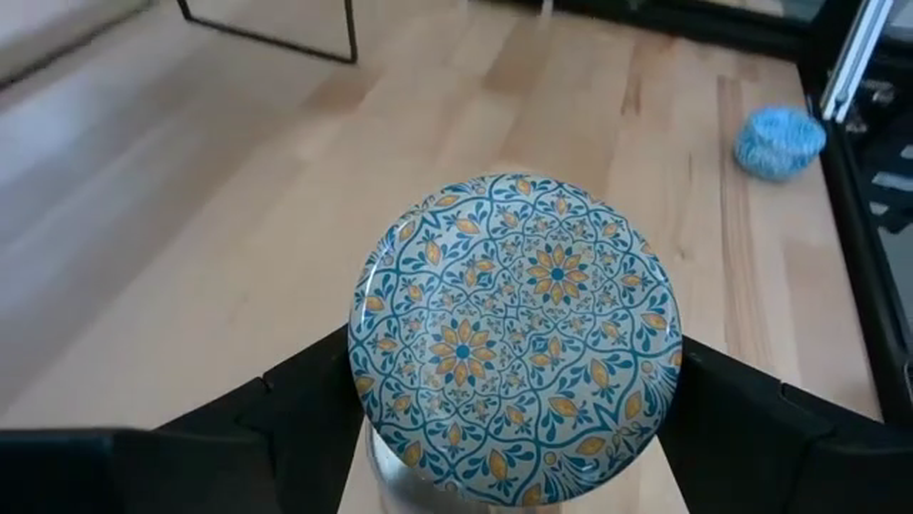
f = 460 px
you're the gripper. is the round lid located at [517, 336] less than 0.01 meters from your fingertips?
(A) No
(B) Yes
(A) No
